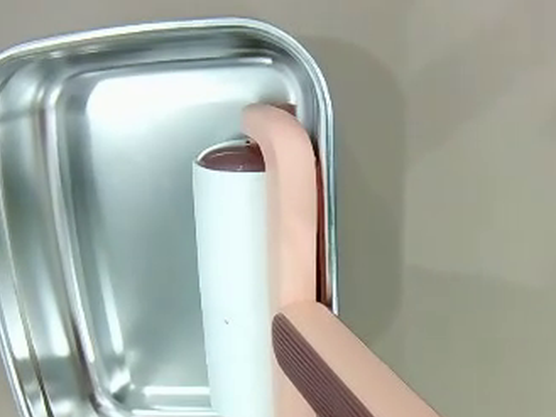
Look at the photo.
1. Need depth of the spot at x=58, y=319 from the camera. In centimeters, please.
25.3cm
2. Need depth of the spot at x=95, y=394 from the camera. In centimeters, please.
27.2cm
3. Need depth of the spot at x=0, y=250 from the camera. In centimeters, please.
21.5cm
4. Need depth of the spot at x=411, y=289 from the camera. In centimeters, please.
25.3cm
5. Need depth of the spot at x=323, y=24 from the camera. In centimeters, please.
22.8cm
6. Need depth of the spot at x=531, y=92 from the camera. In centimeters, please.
22.5cm
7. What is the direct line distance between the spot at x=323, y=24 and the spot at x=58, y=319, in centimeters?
16.4cm
